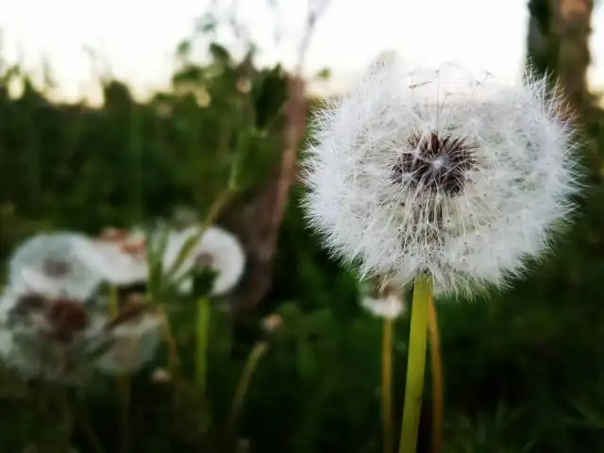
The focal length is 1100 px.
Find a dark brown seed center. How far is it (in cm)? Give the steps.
Location: (435, 164)
Opposite edges: (393, 168), (475, 160)
Apparent size = √((475 - 393)² + (168 - 160)²) = 82 px
Actual size ≈ 1.4 cm
Distance from the camera = focal length · actual size / apparent size = 1100 · 1.4 / 82 = 18.8 cm
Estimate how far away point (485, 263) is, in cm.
18.9
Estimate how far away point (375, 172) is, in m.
0.194
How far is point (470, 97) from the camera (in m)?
0.193
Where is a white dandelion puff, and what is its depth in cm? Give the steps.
Location: (440, 175)
Opposite edges: (304, 178), (576, 173)
Apparent size = √((576 - 304)² + (178 - 173)²) = 272 px
Actual size ≈ 4.7 cm
Distance from the camera = focal length · actual size / apparent size = 1100 · 4.7 / 272 = 19.0 cm
